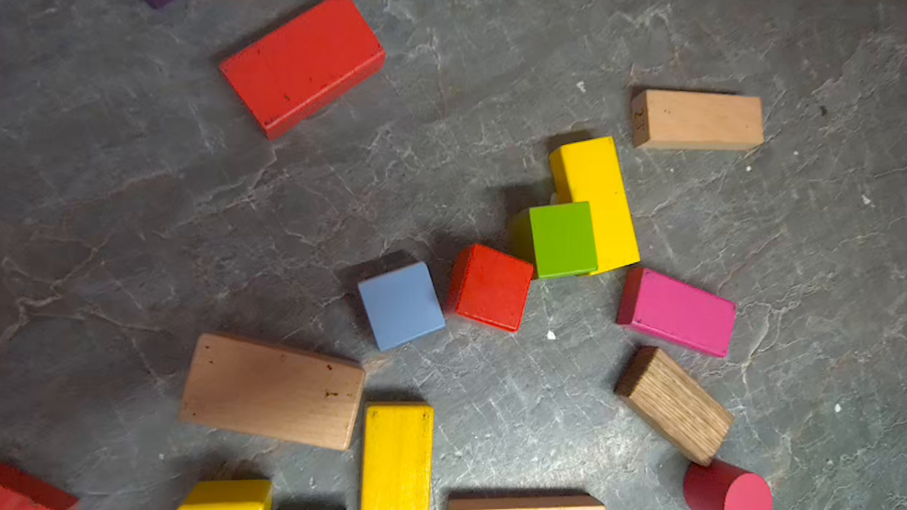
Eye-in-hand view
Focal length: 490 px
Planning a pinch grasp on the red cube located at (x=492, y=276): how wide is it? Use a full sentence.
To grasp the red cube located at (x=492, y=276), the gripper must open about 0.033 m.
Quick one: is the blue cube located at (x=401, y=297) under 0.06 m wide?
yep
